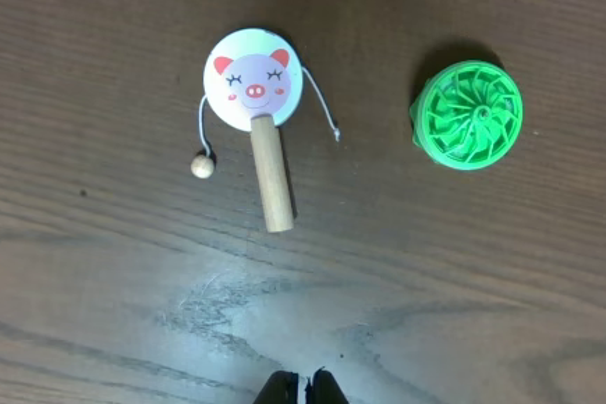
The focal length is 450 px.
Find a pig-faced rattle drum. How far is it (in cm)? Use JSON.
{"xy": [255, 73], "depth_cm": 22.5}
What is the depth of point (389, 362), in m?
0.269
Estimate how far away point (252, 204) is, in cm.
24.9
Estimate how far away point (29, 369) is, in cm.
26.5
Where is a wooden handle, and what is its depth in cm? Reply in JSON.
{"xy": [265, 131], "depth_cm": 22.8}
